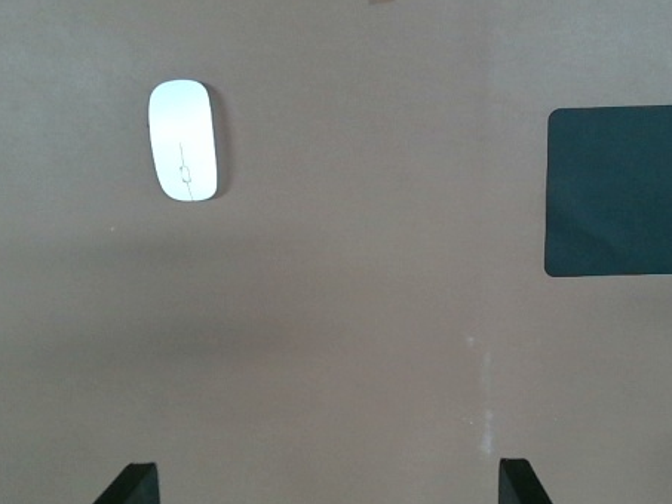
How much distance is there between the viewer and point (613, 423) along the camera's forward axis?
59.2 cm

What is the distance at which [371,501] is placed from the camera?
0.635 m

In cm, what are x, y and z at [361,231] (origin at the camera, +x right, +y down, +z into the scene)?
(2.5, -2.0, 56.7)

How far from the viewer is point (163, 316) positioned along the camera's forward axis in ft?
1.979

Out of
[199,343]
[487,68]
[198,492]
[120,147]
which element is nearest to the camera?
[487,68]

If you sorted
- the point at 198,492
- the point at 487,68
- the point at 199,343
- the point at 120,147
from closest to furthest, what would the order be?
1. the point at 487,68
2. the point at 120,147
3. the point at 199,343
4. the point at 198,492

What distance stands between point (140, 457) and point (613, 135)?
0.595m

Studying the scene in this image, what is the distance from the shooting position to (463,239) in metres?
0.560

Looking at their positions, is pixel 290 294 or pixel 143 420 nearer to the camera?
pixel 290 294

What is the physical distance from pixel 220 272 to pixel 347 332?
0.470 ft

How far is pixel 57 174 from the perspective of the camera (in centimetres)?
57.8

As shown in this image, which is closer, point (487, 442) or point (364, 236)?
point (364, 236)

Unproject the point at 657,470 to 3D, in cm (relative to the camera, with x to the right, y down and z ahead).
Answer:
(35.0, 23.8, 60.0)

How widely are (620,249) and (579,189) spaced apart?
0.075 m

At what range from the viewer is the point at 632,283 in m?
0.556

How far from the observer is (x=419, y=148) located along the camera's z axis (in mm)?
544

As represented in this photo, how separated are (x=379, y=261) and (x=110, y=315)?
0.932 feet

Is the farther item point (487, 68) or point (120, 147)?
point (120, 147)

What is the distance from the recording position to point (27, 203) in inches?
23.11

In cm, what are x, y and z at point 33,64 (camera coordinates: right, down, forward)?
(-28.4, -17.7, 55.5)

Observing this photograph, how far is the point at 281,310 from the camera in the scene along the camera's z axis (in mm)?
592

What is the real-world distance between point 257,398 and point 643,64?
0.502 metres

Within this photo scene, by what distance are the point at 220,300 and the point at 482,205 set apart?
0.918 feet
